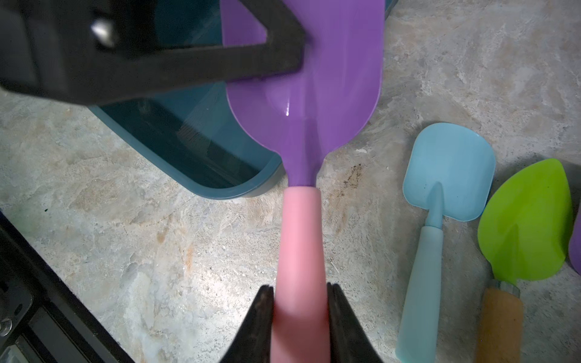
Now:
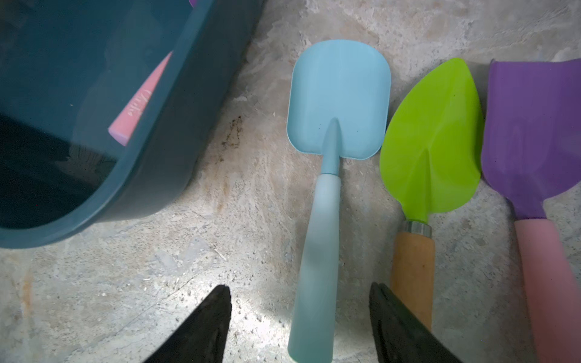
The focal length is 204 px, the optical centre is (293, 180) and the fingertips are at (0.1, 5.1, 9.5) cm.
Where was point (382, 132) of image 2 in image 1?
[482, 204]
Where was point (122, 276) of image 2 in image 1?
[258, 265]
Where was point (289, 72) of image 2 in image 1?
[403, 138]
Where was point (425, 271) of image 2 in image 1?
[515, 324]
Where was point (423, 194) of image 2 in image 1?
[511, 261]
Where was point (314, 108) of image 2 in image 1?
[426, 172]
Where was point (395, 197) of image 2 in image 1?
[486, 257]
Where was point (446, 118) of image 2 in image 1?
[538, 204]
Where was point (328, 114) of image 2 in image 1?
[435, 179]
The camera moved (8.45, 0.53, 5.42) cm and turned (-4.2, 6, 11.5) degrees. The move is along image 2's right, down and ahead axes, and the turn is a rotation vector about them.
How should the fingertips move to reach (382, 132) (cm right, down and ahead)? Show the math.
Same point in image 1: (482, 204)
Lens distortion: small
With the camera's turn undone = (482, 204) rotated by (4.2, -6, -11.5) degrees = (445, 155)
Disparity in x = 445 − 382 = 63 px
Pixels from centre = 445 − 293 = 152 px
Depth = (focal length × move right − pixels from centre × move ahead) ÷ disparity = (204 × 8.45 − 152 × 5.42) ÷ 63 = (1723.8 − 823.84) ÷ 63 = 899.96 ÷ 63 = 14.3 cm
Right of the camera ≈ 6.1 cm
Down from the camera ≈ -3.1 cm
From the fingertips = (right, down, depth) − fingertips = (6.1, -3.1, 14.3) − (0.1, 5.1, 9.5) = (6.0, -8.2, 4.8) cm
Between the fingers? no
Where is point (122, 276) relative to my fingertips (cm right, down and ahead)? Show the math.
Same point in image 1: (258, 265)
Lens distortion: small
With the camera's turn undone = (258, 265) rotated by (4.2, -6, -11.5) degrees = (253, 257)
Disparity in x = 253 − 122 = 131 px
Pixels from centre = 253 − 293 = -40 px
Depth = (focal length × move right − pixels from centre × move ahead) ÷ disparity = (204 × 8.45 − (-40) × 5.42) ÷ 131 = (1723.8 − (-216.8)) ÷ 131 = 1940.6 ÷ 131 = 14.8 cm
Right of the camera ≈ -12.5 cm
Down from the camera ≈ 6.5 cm
From the fingertips = (right, down, depth) − fingertips = (-12.5, 6.5, 14.8) − (0.1, 5.1, 9.5) = (-12.6, 1.4, 5.3) cm
Between the fingers? no
